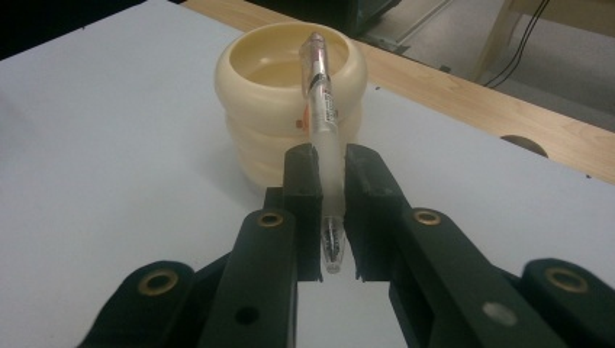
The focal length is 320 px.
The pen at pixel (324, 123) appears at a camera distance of 4.3 in.
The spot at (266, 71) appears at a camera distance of 9.9 in.
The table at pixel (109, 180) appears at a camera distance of 10.4 in.
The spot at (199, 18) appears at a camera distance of 17.3 in.
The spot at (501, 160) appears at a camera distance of 10.8 in.
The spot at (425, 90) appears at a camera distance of 14.5 in.
